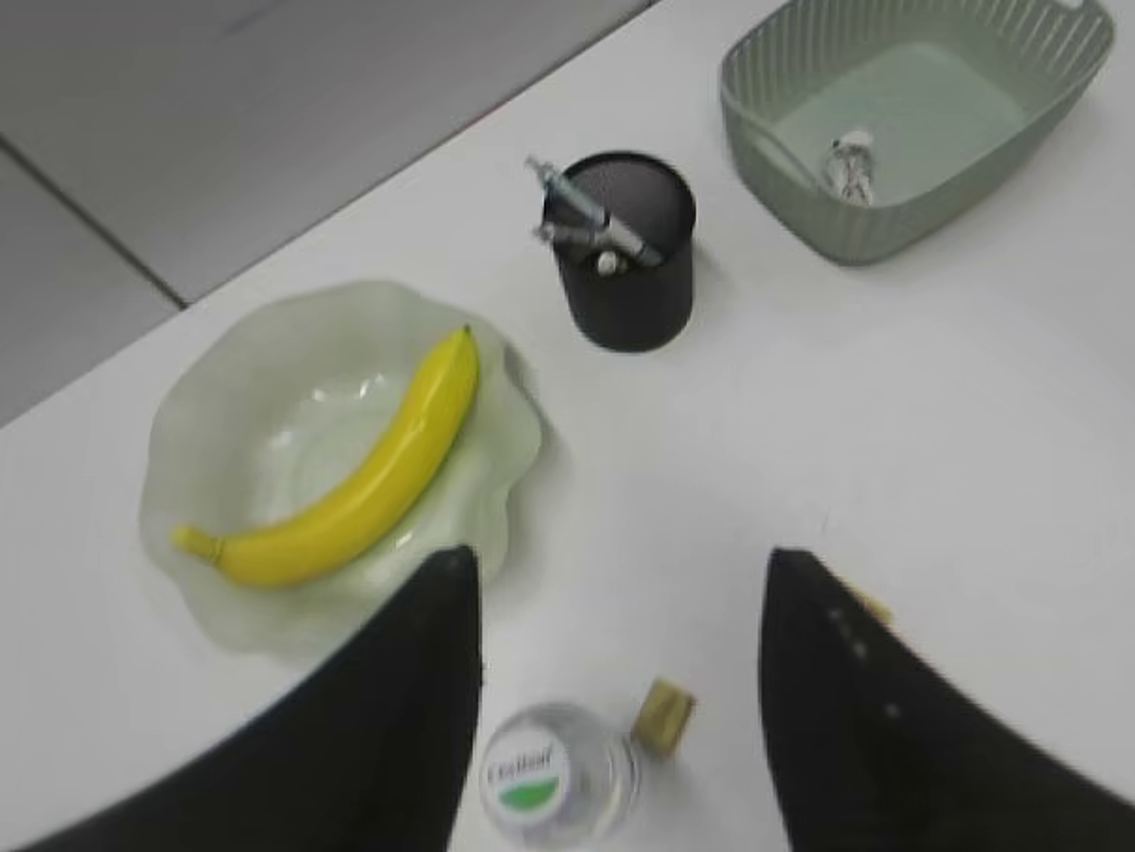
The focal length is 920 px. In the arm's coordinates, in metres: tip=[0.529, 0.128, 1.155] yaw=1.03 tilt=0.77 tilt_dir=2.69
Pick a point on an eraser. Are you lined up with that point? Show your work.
Eraser: pixel (659, 710)
Where the gripper would land if it went straight down: (677, 725)
Offset right in the image ≈ -0.009 m
Offset up in the image ≈ 0.007 m
Image right, in the arm's axes = (cos(yaw), sin(yaw)) = (cos(1.03), sin(1.03)) = (0.515, 0.857)
Image up, in the arm's axes = (-sin(yaw), cos(yaw)) = (-0.857, 0.515)
Move = offset right * image right + offset up * image up = -0.009 * (0.515, 0.857) + 0.007 * (-0.857, 0.515) = (-0.011, -0.004) m
New position = tip + move = (0.529, 0.128) + (-0.011, -0.004) = (0.518, 0.124) m
Length of the move = sqrt((-0.011)^2 + (-0.004)^2) = 0.012 m
Lined up (within 0.02 m)? 0.012 < 0.02, so yes
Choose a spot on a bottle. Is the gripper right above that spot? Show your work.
Bottle: pixel (537, 777)
Where the gripper would land if it went straight down: (677, 725)
Offset right in the image ≈ -0.045 m
Offset up in the image ≈ -0.021 m
Image right, in the arm's axes = (cos(yaw), sin(yaw)) = (cos(1.03), sin(1.03)) = (0.515, 0.857)
Image up, in the arm's axes = (-sin(yaw), cos(yaw)) = (-0.857, 0.515)
Move = offset right * image right + offset up * image up = -0.045 * (0.515, 0.857) + (-0.021) * (-0.857, 0.515) = (-0.005, -0.049) m
New position = tip + move = (0.529, 0.128) + (-0.005, -0.049) = (0.524, 0.079) m
Length of the move = sqrt((-0.005)^2 + (-0.049)^2) = 0.049 m
Lined up (within 0.02 m)? 0.049 >= 0.02, so no
